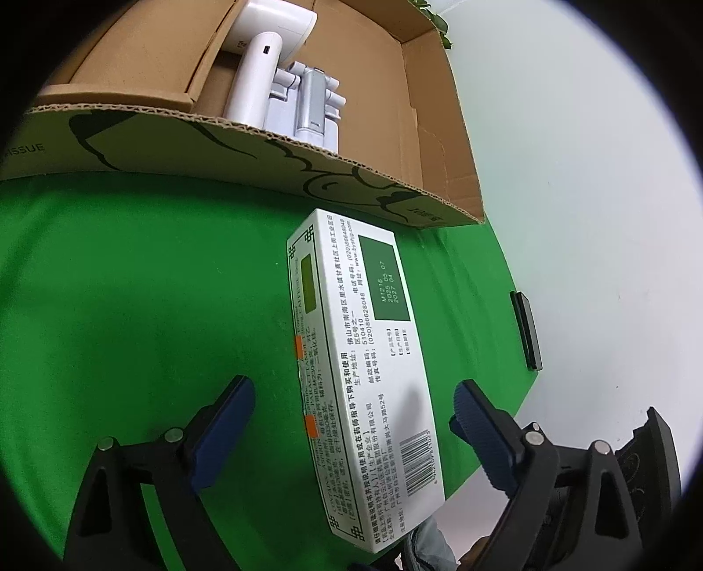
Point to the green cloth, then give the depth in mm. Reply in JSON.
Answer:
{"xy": [132, 286], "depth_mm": 94}

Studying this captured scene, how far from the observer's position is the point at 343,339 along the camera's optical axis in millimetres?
121

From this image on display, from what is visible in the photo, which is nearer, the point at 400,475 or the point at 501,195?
the point at 400,475

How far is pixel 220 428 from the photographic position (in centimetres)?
7.8

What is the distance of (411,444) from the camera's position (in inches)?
4.92

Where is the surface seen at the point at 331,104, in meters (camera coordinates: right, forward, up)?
(-0.018, 0.178, 0.162)

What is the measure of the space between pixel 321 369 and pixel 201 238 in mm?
95

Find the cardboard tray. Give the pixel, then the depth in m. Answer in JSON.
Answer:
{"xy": [220, 145], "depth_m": 0.093}

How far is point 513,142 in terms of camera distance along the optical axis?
0.52 metres

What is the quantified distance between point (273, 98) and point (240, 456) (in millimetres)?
225

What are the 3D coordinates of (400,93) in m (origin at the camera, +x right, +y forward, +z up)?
(0.061, 0.269, 0.271)

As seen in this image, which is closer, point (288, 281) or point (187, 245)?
point (187, 245)

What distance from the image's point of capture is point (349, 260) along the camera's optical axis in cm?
13.9

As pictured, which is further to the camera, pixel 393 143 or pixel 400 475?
pixel 393 143

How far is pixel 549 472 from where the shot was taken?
0.05 meters

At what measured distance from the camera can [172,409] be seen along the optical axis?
93 millimetres

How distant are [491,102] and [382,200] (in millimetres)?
727

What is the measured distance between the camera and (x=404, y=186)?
0.16 metres

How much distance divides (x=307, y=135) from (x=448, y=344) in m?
0.23
